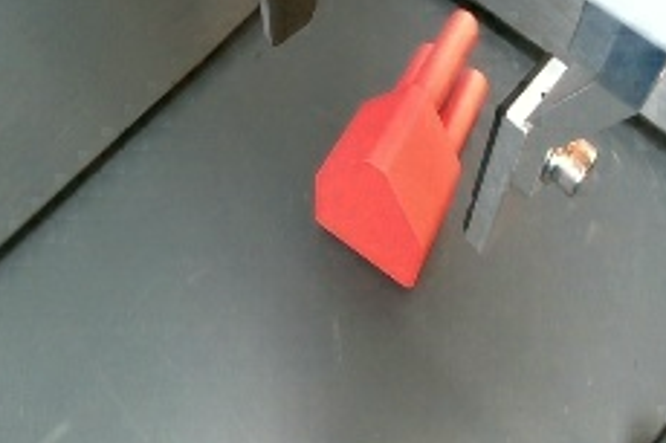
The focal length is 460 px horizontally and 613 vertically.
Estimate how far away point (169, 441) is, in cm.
17.9
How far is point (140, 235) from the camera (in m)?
0.215
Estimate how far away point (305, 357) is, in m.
0.195
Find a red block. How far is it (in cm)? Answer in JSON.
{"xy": [389, 186], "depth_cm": 17.5}
